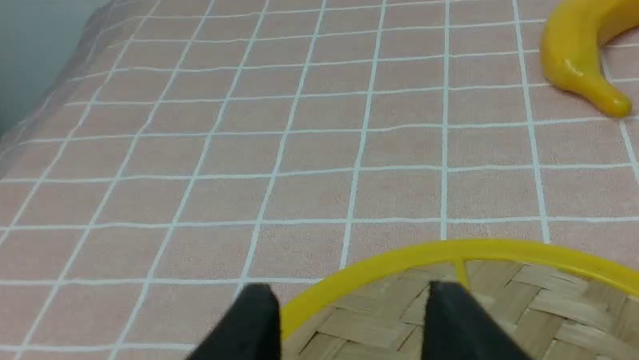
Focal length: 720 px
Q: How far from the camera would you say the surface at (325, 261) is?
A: I'd say 34.2 cm.
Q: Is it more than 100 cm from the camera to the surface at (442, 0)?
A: no
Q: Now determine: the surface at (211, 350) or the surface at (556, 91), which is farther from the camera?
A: It's the surface at (556, 91).
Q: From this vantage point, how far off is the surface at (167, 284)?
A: It's about 34.6 cm away.
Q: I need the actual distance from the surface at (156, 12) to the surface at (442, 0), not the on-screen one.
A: Approximately 22.5 cm.
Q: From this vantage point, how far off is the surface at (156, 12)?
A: It's 57.3 cm away.
